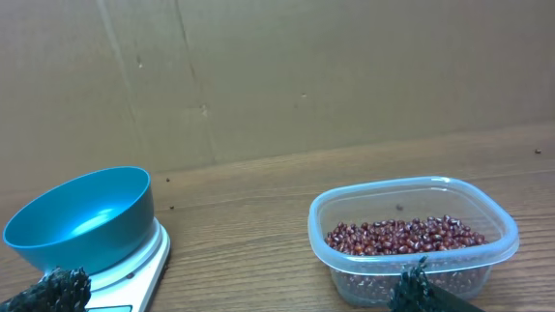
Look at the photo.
Is the target, the blue bowl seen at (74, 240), left or right of where the fingers are? left
What is the depth gap between the gripper fingertips and the blue bowl, along the approach direction only? Answer in m. 0.174
How far apart are the jaw tips and the white scale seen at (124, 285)? Answer in m. 0.292
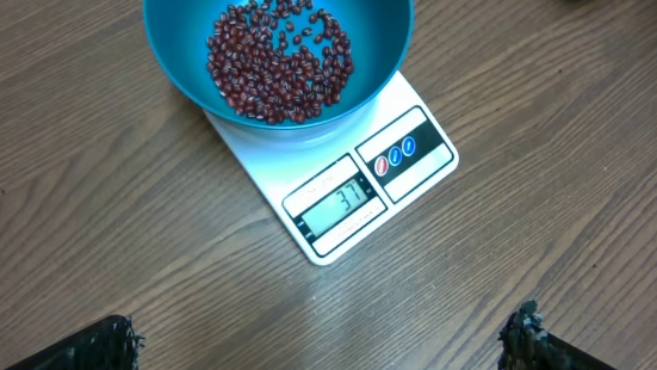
Is the target, the blue bowl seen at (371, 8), left or right of where the fingers are? right
What is the depth gap between the gripper fingertips and the white scale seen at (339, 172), along the approach direction only? Answer in m. 0.214
How far apart are the jaw tips and the display seen at (334, 208)? Answer in m. 0.210
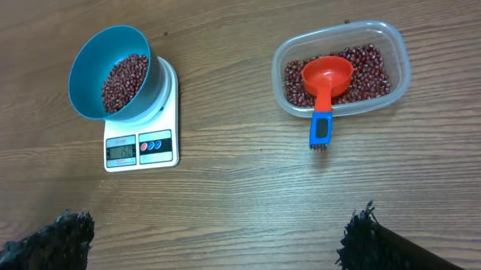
Is the target, the orange scoop, left or right of where the fingers are? right
What is the depth gap between the gripper fingertips and the white scale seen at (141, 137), along the approach direction only? Answer in m. 0.347
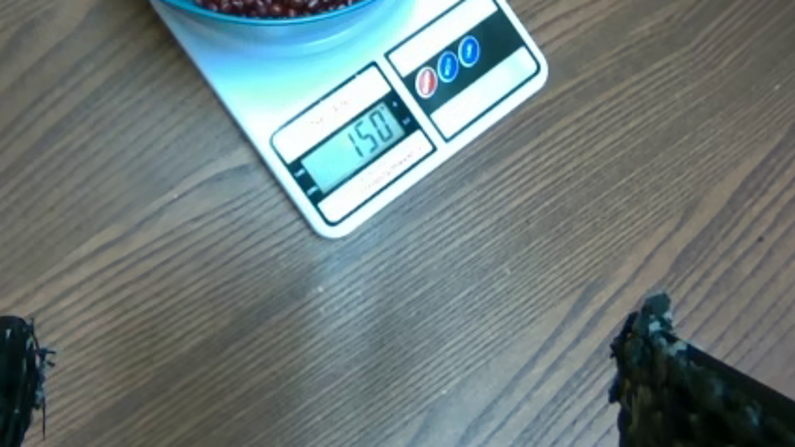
Is the target, the display seen at (363, 139), left or right of where the fingers are? right
What is the depth gap between the gripper fingertips and the white scale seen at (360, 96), along the approach direction only? Answer in m. 0.213
